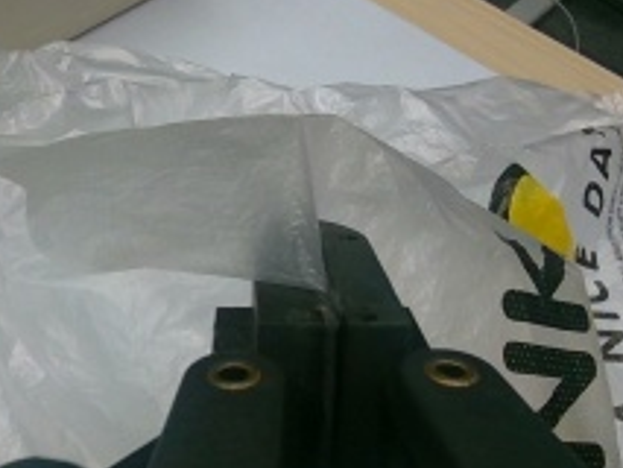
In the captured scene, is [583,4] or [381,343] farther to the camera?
[583,4]

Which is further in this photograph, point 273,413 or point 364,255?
point 364,255

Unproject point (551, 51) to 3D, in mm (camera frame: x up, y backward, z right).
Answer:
(129, -468, 168)

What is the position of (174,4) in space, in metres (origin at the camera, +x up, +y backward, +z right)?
(0.143, -0.389, -0.086)

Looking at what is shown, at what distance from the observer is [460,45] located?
0.446m

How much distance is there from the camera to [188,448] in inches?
2.36

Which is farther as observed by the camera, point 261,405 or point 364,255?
point 364,255

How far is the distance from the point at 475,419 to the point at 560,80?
42.8 centimetres

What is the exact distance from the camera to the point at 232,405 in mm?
67

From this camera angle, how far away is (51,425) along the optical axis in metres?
0.228

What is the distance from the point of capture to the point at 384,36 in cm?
40.9

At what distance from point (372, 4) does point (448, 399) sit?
1.301ft

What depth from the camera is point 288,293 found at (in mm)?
90

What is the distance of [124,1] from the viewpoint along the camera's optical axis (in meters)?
0.364

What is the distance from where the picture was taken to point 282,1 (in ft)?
1.347

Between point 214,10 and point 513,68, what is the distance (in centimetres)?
20.4

